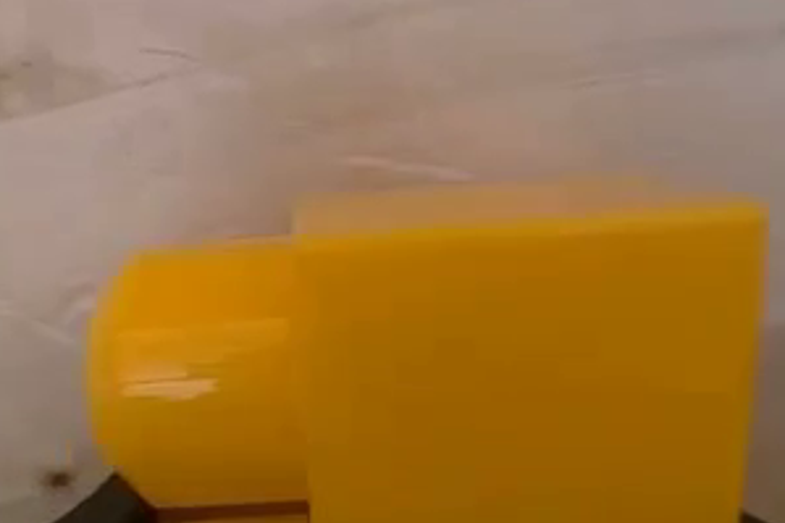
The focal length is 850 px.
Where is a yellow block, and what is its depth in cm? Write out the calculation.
Pixel: (531, 345)
Opposite edges: (313, 507), (735, 520)
Span in the image = √((735 − 313)² + (520 − 507)²) = 422 px
Actual span ≈ 3.6 cm
Depth = focal length × actual span / span in the image = 850 × 3.6 / 422 = 7.3 cm
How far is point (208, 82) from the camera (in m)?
0.082
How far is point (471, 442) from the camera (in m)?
0.071
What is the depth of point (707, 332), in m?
0.066
